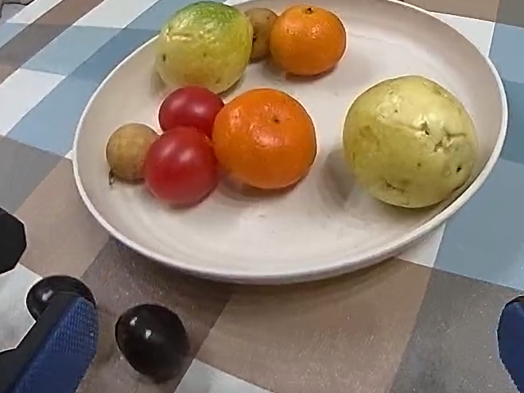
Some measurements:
Input: Find the true width of the orange at pixel (x=264, y=134). Answer in metres.
Output: About 0.039 meters
Input: Checking: how far is the orange at pixel (x=264, y=134) from my camera right now (metres)?
Output: About 0.175 meters
Input: From this vantage point, how far off is the cream plate at pixel (x=325, y=227) (metres)?
Output: About 0.177 meters
Input: how far away is the small brown fruit at pixel (x=131, y=142) from the camera in this shot
Answer in metres.
Output: About 0.207 meters
Input: Compute the norm of the vector from the small brown fruit at pixel (x=131, y=142) to the cream plate at pixel (x=325, y=227). Answer in metres.
Output: About 0.094 meters
